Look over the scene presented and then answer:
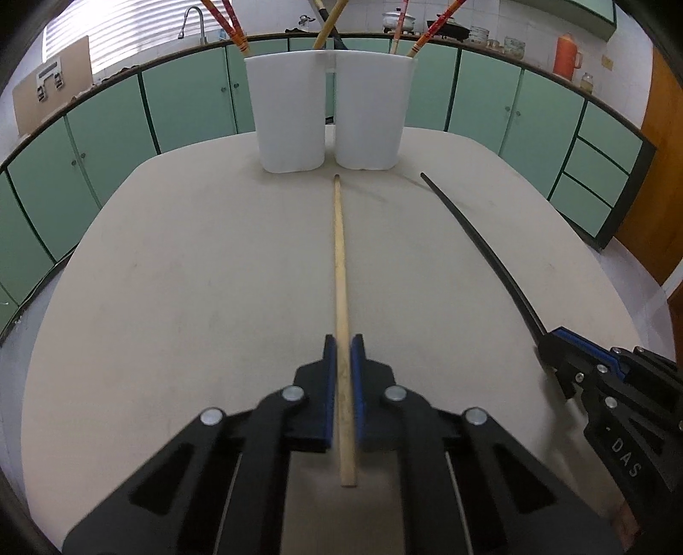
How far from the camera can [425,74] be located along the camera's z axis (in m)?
1.157

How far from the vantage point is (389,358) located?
124 mm

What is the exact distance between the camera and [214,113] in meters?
1.133

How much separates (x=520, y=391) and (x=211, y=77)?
5.433 feet

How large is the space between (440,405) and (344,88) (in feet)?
0.789

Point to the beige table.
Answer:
(192, 278)

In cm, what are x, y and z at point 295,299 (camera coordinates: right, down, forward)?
(-2.7, 1.1, 14.6)

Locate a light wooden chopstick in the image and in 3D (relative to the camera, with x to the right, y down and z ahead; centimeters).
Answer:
(340, 273), at (-0.2, -0.4, 15.6)

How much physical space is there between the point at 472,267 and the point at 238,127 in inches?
64.28

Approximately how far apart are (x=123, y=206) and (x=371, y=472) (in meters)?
0.349

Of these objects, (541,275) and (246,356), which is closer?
(246,356)

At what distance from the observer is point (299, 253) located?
17.0 centimetres

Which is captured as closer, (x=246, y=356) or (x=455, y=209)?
(x=246, y=356)

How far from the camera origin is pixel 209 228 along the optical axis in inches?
7.39

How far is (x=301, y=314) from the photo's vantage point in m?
0.140

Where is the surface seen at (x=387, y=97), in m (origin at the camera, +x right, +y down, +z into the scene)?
(0.039, -0.161, 0.188)

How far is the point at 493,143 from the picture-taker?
1.170 meters

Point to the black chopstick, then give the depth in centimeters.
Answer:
(489, 253), 17.3 centimeters

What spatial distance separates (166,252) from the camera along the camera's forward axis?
17.1cm

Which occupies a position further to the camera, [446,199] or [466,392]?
[446,199]
